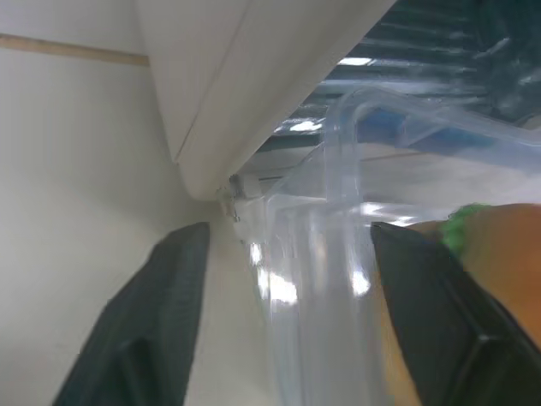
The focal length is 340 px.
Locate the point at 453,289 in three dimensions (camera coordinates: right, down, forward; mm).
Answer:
(36, 17, 65)

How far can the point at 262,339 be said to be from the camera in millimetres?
145

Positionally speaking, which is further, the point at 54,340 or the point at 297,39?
the point at 54,340

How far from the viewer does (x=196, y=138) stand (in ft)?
0.358

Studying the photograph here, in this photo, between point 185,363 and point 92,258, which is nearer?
point 185,363

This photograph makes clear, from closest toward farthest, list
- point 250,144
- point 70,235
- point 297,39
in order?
1. point 297,39
2. point 250,144
3. point 70,235

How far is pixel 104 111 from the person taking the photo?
0.146m

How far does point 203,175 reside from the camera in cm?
11.6

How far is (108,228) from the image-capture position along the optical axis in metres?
0.134

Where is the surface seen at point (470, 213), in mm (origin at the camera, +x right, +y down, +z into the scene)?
(78, 4, 131)

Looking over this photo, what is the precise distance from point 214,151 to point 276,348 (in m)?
0.094

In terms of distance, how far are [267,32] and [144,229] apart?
0.320ft

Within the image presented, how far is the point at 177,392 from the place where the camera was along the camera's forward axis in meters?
0.071

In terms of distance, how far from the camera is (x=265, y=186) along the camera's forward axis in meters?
0.162

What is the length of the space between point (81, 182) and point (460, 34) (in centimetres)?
24.8

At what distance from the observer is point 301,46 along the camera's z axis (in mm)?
65

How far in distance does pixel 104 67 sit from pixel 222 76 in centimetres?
9.6

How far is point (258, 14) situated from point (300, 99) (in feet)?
0.065

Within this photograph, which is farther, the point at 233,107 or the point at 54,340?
the point at 54,340

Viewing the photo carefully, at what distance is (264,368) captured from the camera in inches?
5.62

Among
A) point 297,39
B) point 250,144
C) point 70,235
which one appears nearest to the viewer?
point 297,39

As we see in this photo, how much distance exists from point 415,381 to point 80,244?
12.2cm

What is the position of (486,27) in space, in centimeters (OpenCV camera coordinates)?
(15.3, -12.4, 23.6)
